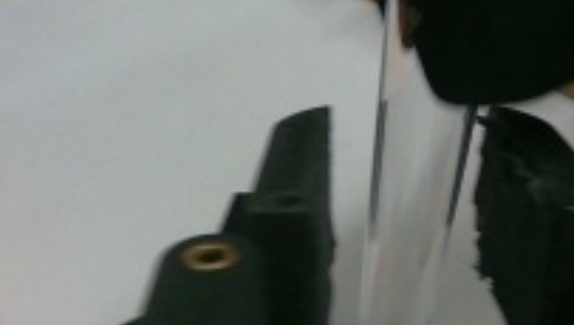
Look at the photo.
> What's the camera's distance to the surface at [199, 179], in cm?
Roughly 28.0 cm.
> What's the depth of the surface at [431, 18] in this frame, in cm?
Roughly 6.7 cm.
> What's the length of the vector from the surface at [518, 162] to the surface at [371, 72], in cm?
Roughly 27.2 cm.
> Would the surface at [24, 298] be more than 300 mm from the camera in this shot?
No.
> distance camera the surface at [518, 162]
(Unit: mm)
Roughly 78 mm.
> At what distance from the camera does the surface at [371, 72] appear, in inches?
Roughly 13.6 in.
